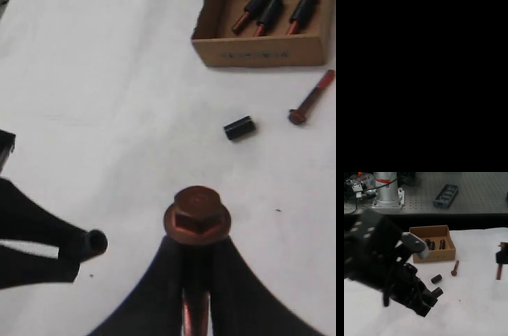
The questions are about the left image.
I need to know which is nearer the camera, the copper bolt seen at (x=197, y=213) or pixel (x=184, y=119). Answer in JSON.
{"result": "copper bolt seen at (x=197, y=213)"}
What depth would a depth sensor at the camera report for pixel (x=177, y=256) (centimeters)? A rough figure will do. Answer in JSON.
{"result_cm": 10}
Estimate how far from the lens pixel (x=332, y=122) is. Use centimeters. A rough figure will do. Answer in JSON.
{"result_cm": 36}
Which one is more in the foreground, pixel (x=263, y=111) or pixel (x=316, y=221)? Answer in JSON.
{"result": "pixel (x=316, y=221)"}
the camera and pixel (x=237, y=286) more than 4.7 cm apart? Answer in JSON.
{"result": true}
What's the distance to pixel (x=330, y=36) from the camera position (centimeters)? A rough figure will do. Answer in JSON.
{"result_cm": 40}
